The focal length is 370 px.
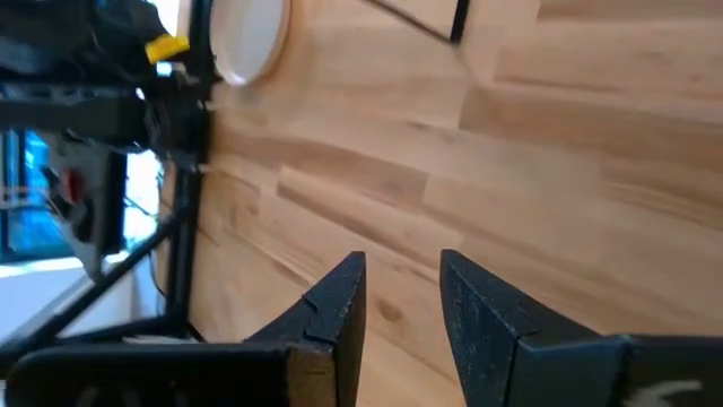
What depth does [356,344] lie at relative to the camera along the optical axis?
82 mm

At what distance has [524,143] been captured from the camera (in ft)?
0.96

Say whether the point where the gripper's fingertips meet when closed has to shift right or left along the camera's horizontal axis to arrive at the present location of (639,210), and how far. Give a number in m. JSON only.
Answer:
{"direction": "right", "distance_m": 0.173}

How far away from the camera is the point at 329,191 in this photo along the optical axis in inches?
17.43

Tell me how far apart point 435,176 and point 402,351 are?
0.18 meters

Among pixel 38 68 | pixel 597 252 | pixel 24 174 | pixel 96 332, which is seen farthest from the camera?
pixel 24 174

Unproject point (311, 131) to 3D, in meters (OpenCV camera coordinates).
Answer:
(-0.073, -0.090, 0.461)

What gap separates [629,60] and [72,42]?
43.5 cm

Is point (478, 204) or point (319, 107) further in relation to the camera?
point (319, 107)

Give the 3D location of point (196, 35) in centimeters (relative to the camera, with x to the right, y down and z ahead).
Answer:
(-29.8, -28.9, 62.5)

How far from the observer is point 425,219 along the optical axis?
356 millimetres

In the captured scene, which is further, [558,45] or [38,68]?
[38,68]

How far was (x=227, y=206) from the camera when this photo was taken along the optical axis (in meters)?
0.60

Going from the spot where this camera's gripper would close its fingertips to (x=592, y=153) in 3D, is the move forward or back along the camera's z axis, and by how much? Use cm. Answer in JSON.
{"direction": "forward", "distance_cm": 15.4}

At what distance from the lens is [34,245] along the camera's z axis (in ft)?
9.58

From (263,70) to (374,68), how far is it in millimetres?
191

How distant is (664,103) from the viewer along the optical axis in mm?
236

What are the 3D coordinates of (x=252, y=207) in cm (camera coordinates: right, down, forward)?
(-17.6, 0.6, 55.3)

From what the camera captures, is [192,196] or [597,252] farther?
[192,196]

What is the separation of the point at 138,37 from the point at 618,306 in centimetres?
47.2

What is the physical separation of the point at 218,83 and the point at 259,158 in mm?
178

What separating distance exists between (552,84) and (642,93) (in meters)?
0.06

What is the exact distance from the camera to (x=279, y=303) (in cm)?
51.5

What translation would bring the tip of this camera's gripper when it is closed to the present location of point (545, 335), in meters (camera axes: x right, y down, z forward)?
(0.019, 0.003, -0.049)

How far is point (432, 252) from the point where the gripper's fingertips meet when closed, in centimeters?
25.0

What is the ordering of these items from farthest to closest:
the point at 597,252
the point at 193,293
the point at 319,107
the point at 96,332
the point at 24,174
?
the point at 24,174 → the point at 193,293 → the point at 96,332 → the point at 319,107 → the point at 597,252

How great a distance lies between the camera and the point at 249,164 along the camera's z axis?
0.56 meters
